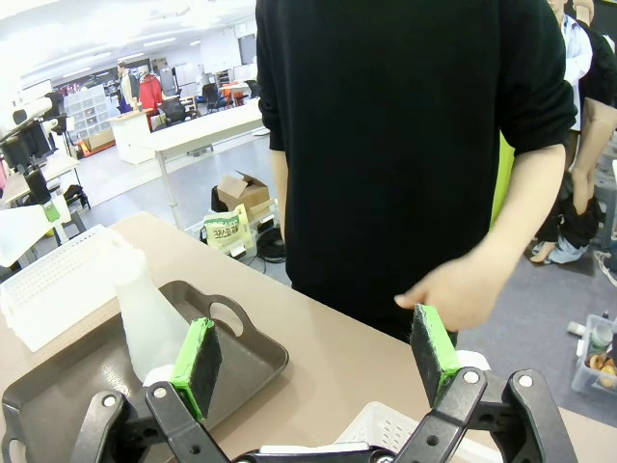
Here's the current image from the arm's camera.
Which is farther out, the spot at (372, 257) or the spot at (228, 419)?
I'd go with the spot at (372, 257).
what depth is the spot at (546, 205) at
About 341 millimetres.
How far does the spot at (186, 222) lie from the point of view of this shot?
Roughly 2852 millimetres from the viewpoint.
